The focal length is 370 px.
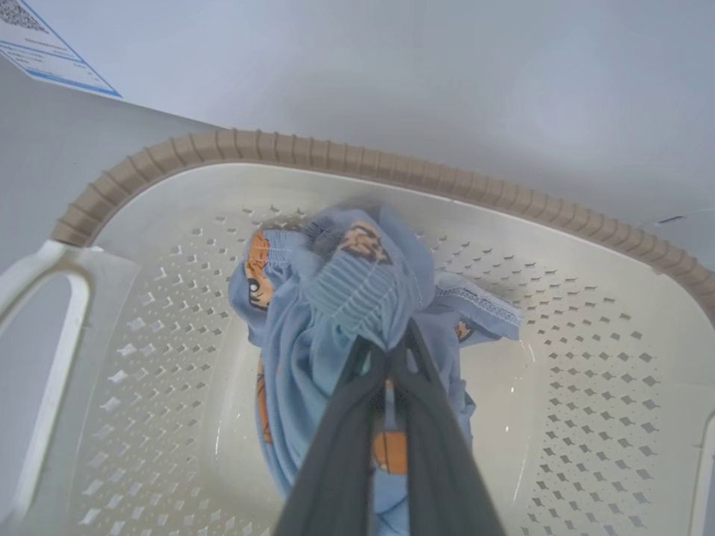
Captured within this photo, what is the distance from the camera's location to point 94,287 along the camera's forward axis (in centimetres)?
14.7

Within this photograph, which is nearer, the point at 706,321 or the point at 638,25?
the point at 638,25

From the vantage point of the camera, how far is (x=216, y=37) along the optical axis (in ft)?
0.54

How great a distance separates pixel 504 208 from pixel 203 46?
6.11 inches

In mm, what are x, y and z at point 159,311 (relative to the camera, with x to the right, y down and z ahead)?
(-93, 21, 186)

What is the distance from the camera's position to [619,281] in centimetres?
16.3

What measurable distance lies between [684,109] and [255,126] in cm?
23.3

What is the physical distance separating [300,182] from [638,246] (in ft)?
0.46

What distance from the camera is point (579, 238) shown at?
0.485 ft

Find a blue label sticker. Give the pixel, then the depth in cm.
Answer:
[27,36], 20.6 cm

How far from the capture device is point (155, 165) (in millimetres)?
137

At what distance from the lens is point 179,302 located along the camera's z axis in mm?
197

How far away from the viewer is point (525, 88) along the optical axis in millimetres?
139

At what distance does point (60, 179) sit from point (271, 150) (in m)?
0.23

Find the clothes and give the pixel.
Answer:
(355, 291)

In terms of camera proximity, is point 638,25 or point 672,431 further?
point 672,431

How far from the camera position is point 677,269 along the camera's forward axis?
0.14 metres

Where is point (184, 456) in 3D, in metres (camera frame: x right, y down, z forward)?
(-0.097, 0.107, 0.220)

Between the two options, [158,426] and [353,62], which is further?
[158,426]

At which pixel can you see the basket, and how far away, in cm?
(444,179), 13.8 cm
